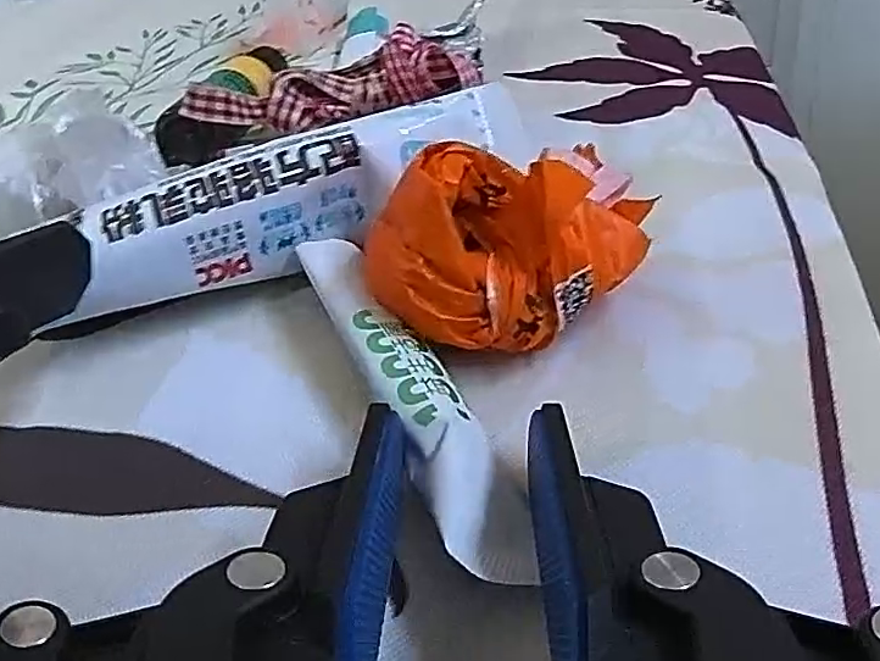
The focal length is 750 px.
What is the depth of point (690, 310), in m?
0.16
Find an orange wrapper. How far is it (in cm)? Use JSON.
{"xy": [480, 251], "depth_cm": 13.9}
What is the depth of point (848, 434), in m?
0.13
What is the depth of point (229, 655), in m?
0.06
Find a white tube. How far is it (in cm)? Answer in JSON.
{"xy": [480, 515], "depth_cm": 11.5}
